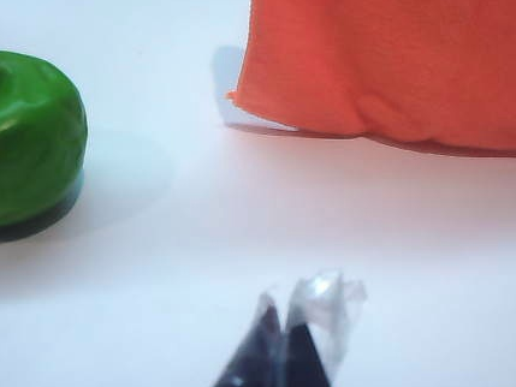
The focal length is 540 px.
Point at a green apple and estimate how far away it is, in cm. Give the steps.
Position in the image: (13, 142)
Endpoints: (13, 53), (13, 222)
Span in the image = 222 − 53 = 169 px
True span ≈ 7.8 cm
Depth = focal length × true span / span in the image = 540 × 7.8 / 169 = 24.9 cm
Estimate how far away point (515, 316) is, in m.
0.298
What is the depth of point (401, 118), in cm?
37.1
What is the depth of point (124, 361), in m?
0.230
